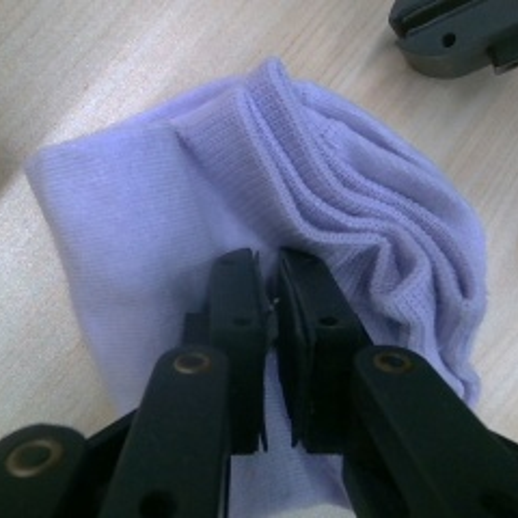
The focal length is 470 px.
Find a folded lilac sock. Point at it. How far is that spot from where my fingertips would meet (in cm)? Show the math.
Where the fingertips would meet: pixel (262, 286), depth: about 11.2 cm
Folded lilac sock: pixel (303, 184), depth: about 8.8 cm
Ahead = object depth - fingertip depth = 8.8 - 11.2 = -2.4 cm
Right of the fingertips: about 0.5 cm
Down from the fingertips: about -2.1 cm
Straight-line distance = sqrt(ahead^2 + right^2 + down^2) = sqrt((-2.4)^2 + 0.5^2 + (-2.1)^2) = 3.2 cm
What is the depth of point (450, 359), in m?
0.09
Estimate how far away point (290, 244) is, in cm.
9.3
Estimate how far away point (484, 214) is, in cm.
12.9
